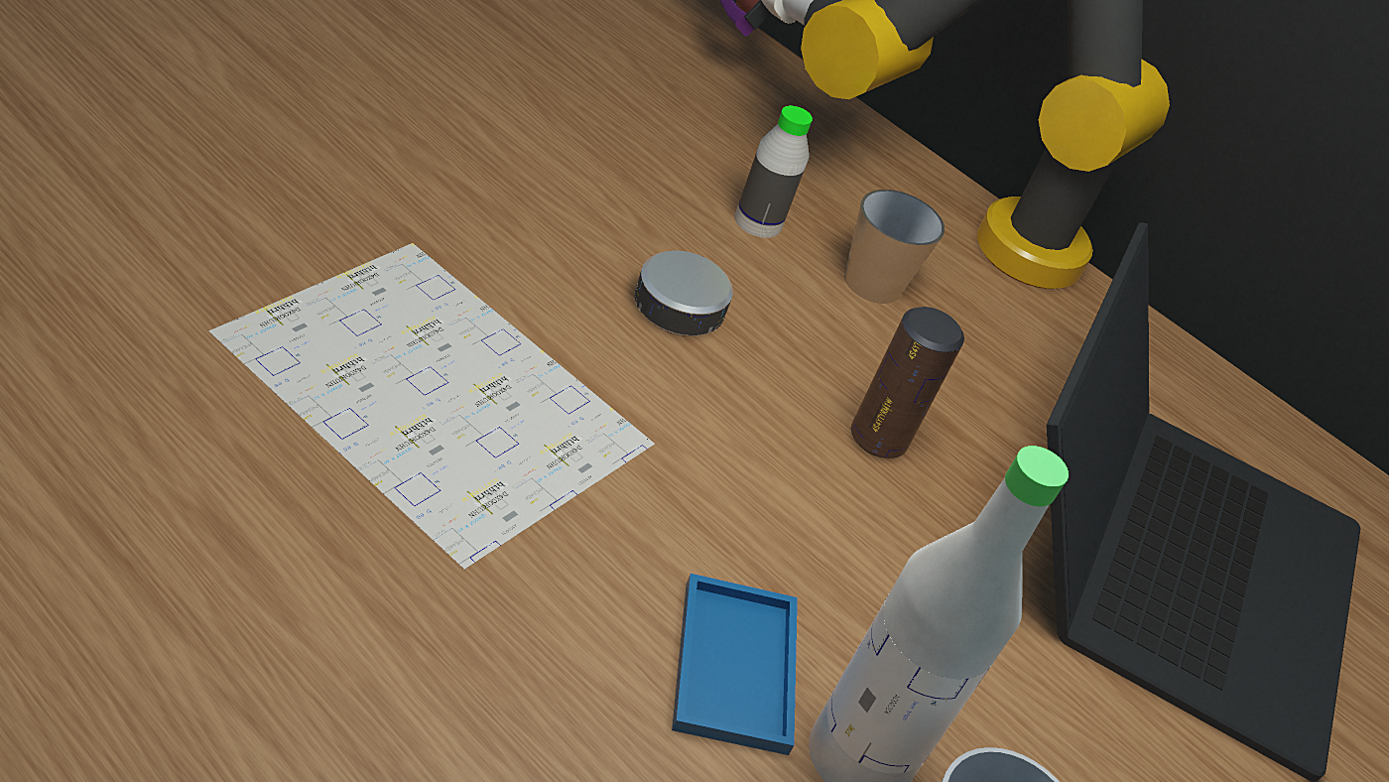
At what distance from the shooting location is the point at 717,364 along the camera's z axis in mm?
1222

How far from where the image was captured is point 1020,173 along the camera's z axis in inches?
64.73

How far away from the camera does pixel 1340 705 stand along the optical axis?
1121mm

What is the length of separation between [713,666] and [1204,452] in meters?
0.574

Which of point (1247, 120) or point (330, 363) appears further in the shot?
point (1247, 120)

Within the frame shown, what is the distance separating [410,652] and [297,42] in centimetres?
74.6

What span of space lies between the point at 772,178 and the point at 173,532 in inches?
25.52

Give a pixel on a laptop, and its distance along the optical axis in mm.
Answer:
(1193, 554), 1187 mm

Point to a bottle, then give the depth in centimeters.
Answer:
(935, 635), 81.9 centimeters

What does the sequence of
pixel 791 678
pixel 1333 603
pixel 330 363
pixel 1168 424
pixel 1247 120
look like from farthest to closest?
pixel 1247 120 → pixel 1168 424 → pixel 1333 603 → pixel 330 363 → pixel 791 678

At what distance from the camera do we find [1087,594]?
1.119m

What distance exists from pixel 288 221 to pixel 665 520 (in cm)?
43.5

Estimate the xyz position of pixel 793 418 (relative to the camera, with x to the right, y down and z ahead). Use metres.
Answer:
(0.085, 0.024, 1.197)

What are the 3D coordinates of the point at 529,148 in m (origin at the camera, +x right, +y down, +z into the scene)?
(-0.165, -0.242, 1.383)

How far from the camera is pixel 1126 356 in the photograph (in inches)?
46.64

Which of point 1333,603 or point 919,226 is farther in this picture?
point 919,226

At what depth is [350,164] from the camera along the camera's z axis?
1.290 meters

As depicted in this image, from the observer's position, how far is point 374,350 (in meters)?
1.124

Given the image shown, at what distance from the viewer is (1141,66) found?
4.367 ft
